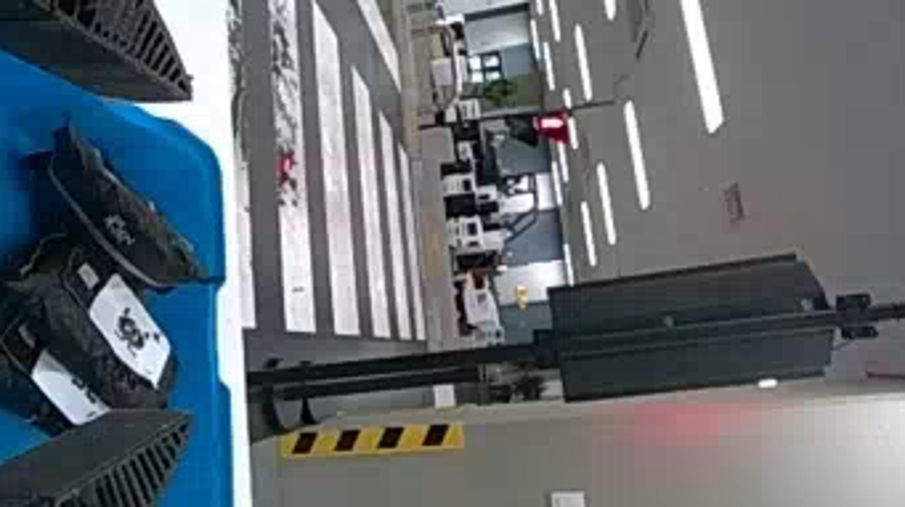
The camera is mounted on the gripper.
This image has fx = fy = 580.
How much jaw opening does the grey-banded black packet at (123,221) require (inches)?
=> 1.7 in, roughly.
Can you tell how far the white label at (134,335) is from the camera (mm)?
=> About 374 mm from the camera.
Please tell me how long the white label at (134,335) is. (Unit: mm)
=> I'd put the white label at (134,335) at 67 mm.
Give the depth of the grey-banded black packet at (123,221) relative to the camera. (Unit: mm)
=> 368 mm or so.
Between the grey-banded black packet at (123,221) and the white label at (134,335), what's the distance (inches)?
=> The distance is about 2.9 in.
